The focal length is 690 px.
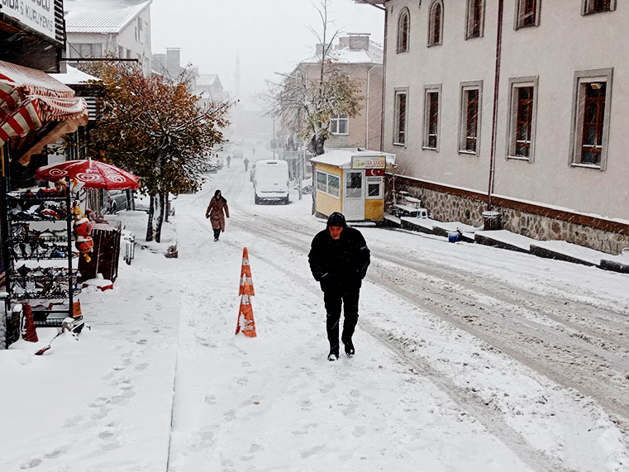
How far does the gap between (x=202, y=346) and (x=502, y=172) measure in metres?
13.4

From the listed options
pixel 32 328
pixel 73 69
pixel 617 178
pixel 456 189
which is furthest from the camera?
pixel 456 189

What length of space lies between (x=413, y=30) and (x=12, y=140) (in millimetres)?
17766

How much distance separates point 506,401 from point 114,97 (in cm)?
1419

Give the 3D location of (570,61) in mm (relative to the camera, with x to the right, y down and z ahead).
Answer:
(5959, -4073, 16567)

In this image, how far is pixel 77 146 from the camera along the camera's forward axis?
17917 millimetres

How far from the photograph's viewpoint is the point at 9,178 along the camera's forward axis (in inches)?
417

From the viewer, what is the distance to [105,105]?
17786 mm

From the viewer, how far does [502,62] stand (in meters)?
19.5

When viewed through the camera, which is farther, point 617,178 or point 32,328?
point 617,178

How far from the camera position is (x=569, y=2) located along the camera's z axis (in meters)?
16.7

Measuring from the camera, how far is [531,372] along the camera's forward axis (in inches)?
293

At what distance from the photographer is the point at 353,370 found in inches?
288

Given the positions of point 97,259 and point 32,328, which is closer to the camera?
point 32,328

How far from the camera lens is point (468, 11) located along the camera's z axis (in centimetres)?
2143

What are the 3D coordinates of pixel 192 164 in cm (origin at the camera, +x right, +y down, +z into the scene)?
(-333, -195, 1864)

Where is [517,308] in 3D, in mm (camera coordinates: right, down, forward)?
(2951, 1063, 10378)

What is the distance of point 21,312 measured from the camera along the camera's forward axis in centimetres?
750

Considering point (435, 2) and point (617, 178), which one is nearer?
point (617, 178)

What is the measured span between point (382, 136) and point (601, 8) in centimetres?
1290

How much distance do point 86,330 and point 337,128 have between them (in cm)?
3885

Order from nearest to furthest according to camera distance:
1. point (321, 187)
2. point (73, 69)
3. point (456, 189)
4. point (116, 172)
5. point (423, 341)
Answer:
point (423, 341) < point (116, 172) < point (73, 69) < point (456, 189) < point (321, 187)

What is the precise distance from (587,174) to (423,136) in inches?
357
